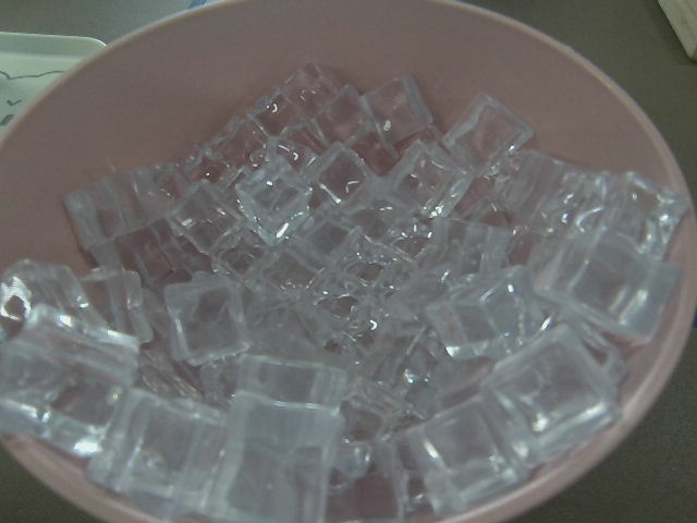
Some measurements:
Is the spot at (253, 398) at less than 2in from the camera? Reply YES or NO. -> NO
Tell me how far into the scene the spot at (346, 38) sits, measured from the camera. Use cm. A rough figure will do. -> 21cm
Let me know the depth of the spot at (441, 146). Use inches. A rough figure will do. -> 9in
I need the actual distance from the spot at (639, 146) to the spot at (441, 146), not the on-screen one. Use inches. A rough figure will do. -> 3in
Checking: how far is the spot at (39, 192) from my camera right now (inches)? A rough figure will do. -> 7in
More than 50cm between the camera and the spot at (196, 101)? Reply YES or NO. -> NO
